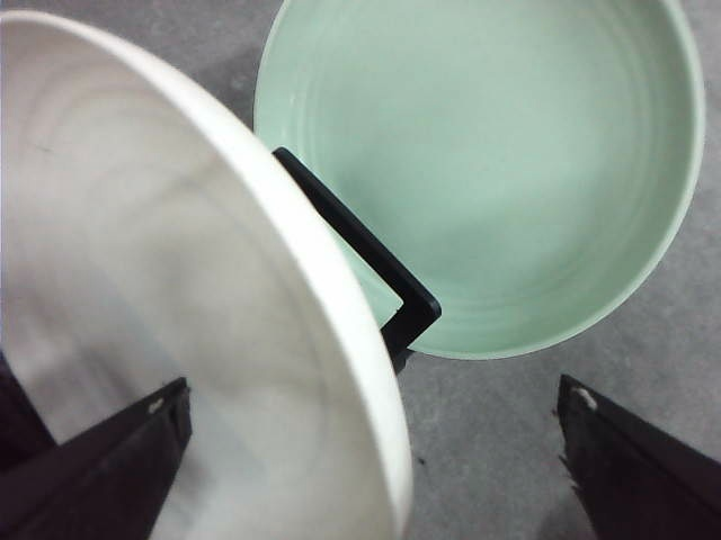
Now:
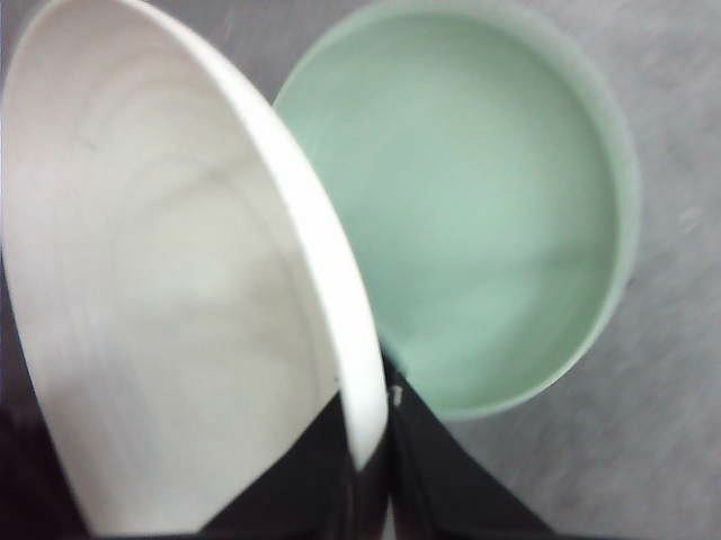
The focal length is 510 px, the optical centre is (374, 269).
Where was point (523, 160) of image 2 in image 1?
[570, 62]
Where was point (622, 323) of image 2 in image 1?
[664, 270]
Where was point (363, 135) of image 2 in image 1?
[383, 54]
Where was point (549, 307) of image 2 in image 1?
[602, 231]
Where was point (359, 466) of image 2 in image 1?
on the gripper
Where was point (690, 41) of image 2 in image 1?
out of view
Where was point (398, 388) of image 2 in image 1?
on the gripper
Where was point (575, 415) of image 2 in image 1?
[619, 367]
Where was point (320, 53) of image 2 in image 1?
out of view
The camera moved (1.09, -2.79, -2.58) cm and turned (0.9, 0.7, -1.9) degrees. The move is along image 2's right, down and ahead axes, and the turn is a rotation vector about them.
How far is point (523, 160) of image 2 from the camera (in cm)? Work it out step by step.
In image 1: (570, 62)
Lens distortion: small
Corrected for the turn = (570, 62) rotated by (-0.9, -0.7, 1.9) degrees = (568, 79)
Parallax in y = 79 - 160 = -81 px
Pixels from centre = 79 - 269 = -190 px
Depth = (focal length · move down - pixels from centre · move ahead) / parallax = (510 · (-2.79) - (-190) · (-2.58)) / (-81) = (-1422.9 - 490.2) / (-81) = -1913.1 / (-81) = 23.6 cm
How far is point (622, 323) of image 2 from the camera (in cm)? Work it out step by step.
In image 1: (664, 270)
Lens distortion: small
Corrected for the turn = (664, 270) rotated by (-0.9, -0.7, 1.9) degrees = (656, 287)
Parallax in y = 287 - 323 = -36 px
Pixels from centre = 287 - 269 = 18 px
Depth = (focal length · move down - pixels from centre · move ahead) / parallax = (510 · (-2.79) - 18 · (-2.58)) / (-36) = (-1422.9 - (-46.44)) / (-36) = -1376.46 / (-36) = 38.2 cm
